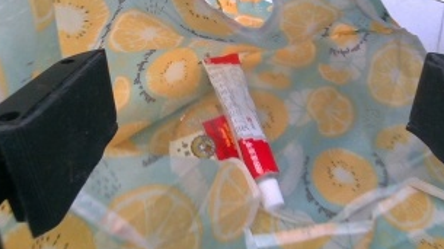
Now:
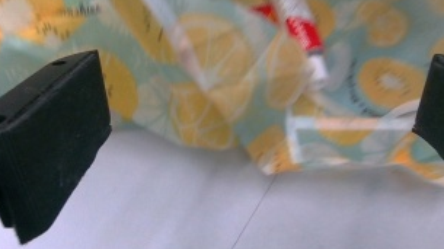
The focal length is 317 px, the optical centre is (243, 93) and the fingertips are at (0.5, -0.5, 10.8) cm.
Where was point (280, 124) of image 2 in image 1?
out of view
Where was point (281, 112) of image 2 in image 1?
[238, 238]
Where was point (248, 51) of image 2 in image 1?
[188, 204]
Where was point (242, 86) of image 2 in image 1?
[188, 237]
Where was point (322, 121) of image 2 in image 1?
[282, 235]
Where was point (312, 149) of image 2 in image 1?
out of view
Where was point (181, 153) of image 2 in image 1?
out of view
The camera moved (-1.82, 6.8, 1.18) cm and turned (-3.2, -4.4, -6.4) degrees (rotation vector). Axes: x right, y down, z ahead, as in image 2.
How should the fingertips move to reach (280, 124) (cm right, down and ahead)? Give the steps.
In image 1: out of view, so can't triangulate
Estimated depth ~ 18.6 cm
Right of the camera = (x - centre x) * depth / focal length = (280 - 243) * 18.6 / 317 = 2.2 cm
Down from the camera = (y - centre y) * depth / focal length = (124 - 93) * 18.6 / 317 = 1.8 cm
Offset = (right, down, depth) - fingertips = (2.2, 1.8, 18.6) - (0.5, -0.5, 10.8) = (1.7, 2.3, 7.8) cm
Between the fingers? no
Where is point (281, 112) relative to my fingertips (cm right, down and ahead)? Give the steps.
In image 1: (238, 238)
Lens distortion: small
Corrected for the turn = (238, 238) rotated by (3.2, 4.4, 6.4) degrees = (247, 217)
Disparity in y = 217 - 112 = 105 px
Pixels from centre = 217 - 93 = 124 px
Depth = (focal length * move down - pixels from centre * move ahead) / disparity = (317 * 6.8 - 124 * 1.18) / 105 = (2155.6 - 146.32) / 105 = 2009.28 / 105 = 19.1 cm
Right of the camera = (x - centre x) * depth / focal length = (281 - 243) * 19.1 / 317 = 2.3 cm
Down from the camera = (y - centre y) * depth / focal length = (112 - 93) * 19.1 / 317 = 1.1 cm
Offset = (right, down, depth) - fingertips = (2.3, 1.1, 19.1) - (0.5, -0.5, 10.8) = (1.8, 1.6, 8.3) cm
Between the fingers? no
